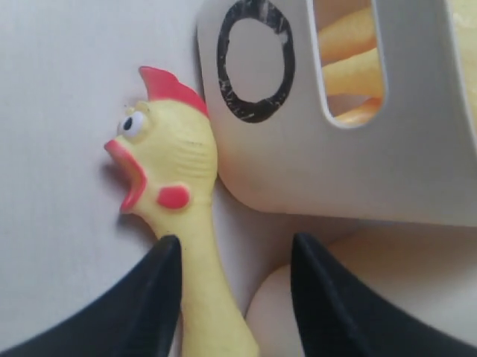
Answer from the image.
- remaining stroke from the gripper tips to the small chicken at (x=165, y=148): 0.070 meters.
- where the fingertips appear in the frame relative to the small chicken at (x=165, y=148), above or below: Below.
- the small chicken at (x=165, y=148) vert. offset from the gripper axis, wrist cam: 0.015 meters up.
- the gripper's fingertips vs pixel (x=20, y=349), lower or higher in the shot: Higher.
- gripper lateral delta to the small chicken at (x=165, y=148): 0.034 meters left.
